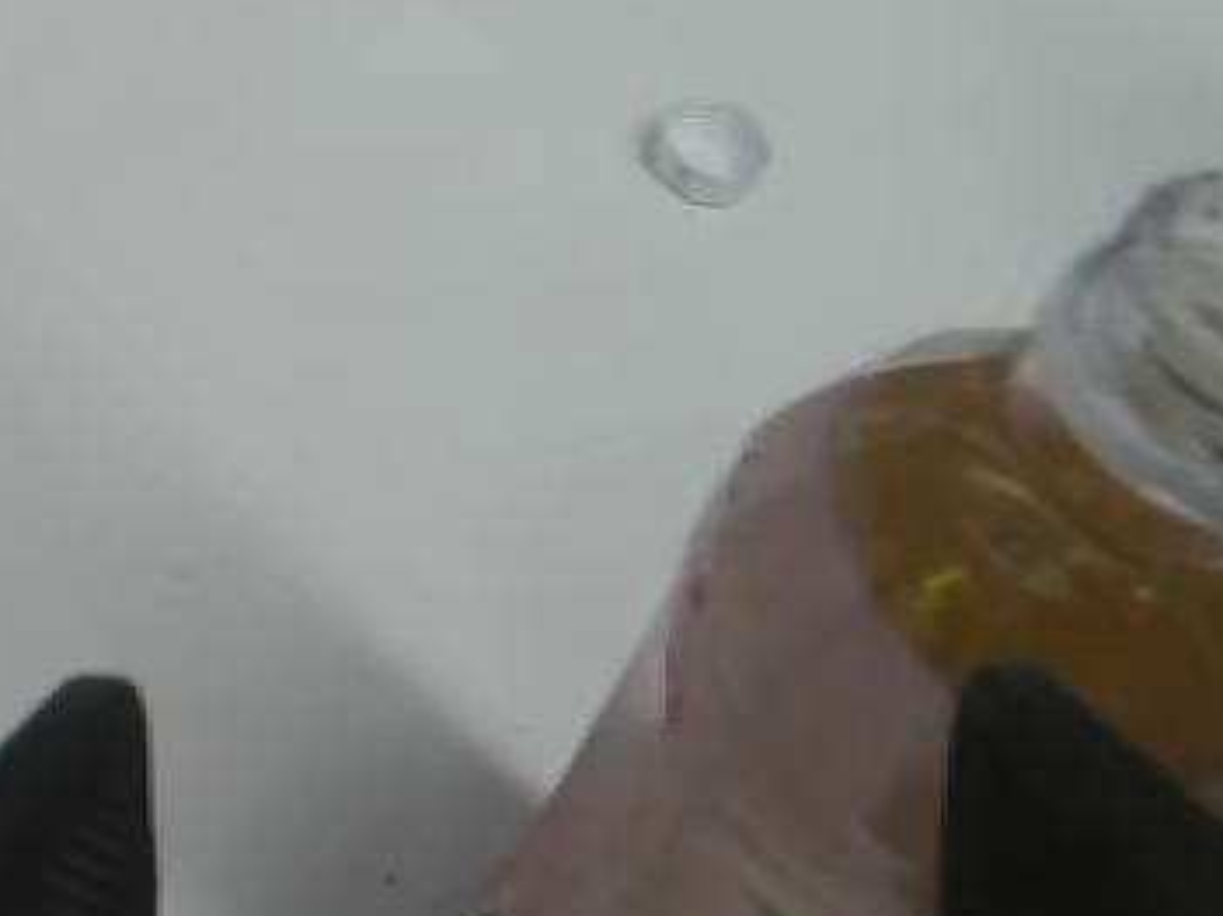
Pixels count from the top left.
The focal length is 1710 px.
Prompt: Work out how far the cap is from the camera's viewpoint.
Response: 457 mm.

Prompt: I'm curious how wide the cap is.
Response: 36 mm wide.

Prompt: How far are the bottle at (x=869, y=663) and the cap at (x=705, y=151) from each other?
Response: 301 mm or so.

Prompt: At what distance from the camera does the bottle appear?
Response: Around 166 mm.

